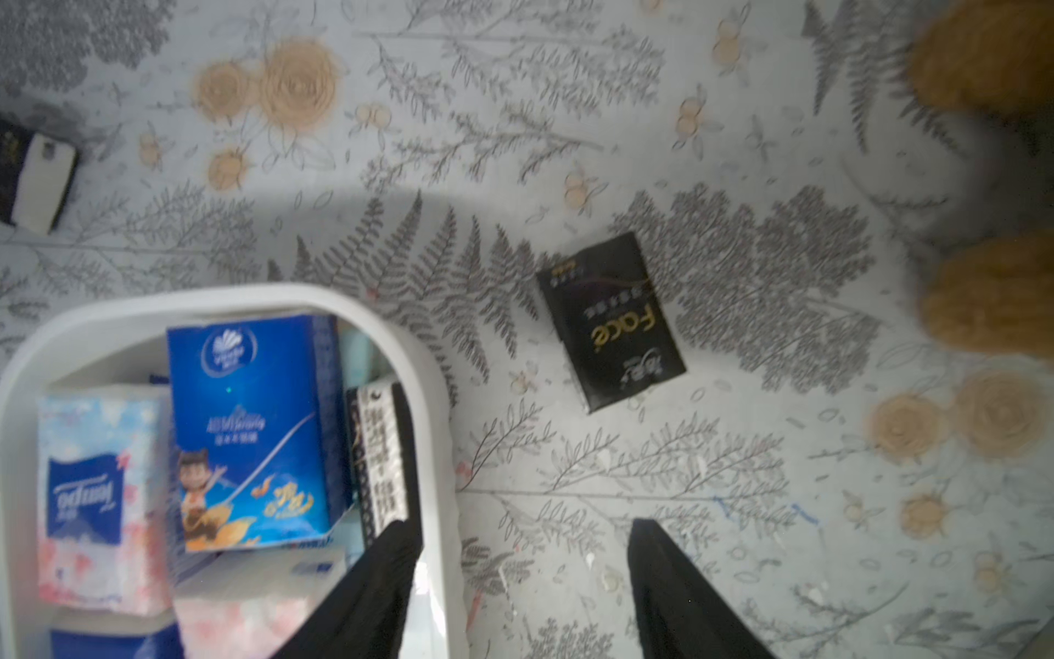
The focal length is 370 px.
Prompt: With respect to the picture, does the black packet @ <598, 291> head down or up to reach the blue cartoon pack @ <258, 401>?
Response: Down

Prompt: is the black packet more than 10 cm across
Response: Nope

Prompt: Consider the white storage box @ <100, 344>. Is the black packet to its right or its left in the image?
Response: Right

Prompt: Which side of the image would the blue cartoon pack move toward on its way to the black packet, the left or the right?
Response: Right

